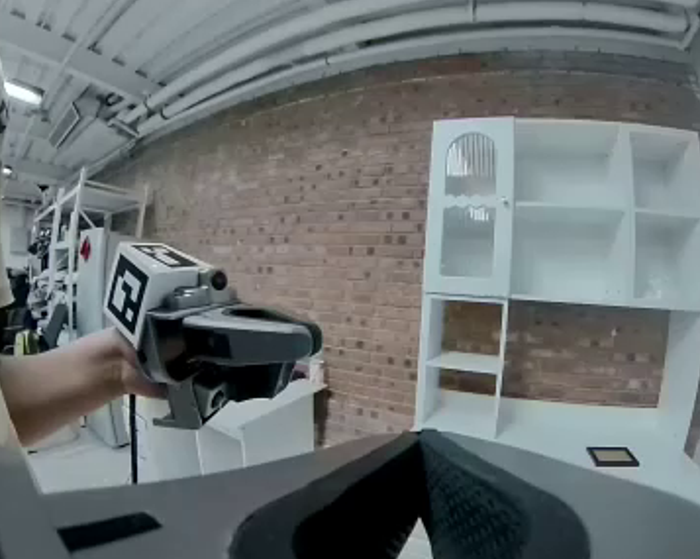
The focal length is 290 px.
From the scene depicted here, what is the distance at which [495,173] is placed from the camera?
3.022 ft

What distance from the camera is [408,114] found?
144.8 centimetres

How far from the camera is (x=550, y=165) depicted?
102.7 centimetres

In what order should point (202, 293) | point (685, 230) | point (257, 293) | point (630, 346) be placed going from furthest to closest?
point (257, 293), point (630, 346), point (685, 230), point (202, 293)

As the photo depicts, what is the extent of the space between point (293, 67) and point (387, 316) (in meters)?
1.605

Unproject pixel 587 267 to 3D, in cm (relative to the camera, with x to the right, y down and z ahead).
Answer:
(93.7, -5.5, 94.2)

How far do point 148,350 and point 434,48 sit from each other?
1.827 m

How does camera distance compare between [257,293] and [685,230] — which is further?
[257,293]

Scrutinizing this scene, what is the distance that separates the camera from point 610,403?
2.976 feet

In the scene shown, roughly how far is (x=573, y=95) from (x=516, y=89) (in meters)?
0.286

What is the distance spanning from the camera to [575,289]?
963 mm

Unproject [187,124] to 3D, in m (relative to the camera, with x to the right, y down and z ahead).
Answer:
(-1.512, -1.371, 2.469)

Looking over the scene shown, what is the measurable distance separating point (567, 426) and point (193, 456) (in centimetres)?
173.2

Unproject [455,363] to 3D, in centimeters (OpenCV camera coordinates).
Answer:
(36.6, 30.1, 97.2)

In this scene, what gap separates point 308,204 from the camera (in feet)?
5.644

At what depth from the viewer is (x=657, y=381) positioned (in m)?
0.804

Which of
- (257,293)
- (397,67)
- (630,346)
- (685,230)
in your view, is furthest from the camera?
(257,293)

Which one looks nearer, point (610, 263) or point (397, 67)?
point (610, 263)

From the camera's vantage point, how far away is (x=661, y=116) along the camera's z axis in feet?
2.674

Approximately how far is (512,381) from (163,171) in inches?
125.81

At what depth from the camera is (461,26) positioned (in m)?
1.169

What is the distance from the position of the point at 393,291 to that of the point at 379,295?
76 mm

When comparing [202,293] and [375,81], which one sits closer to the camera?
[202,293]
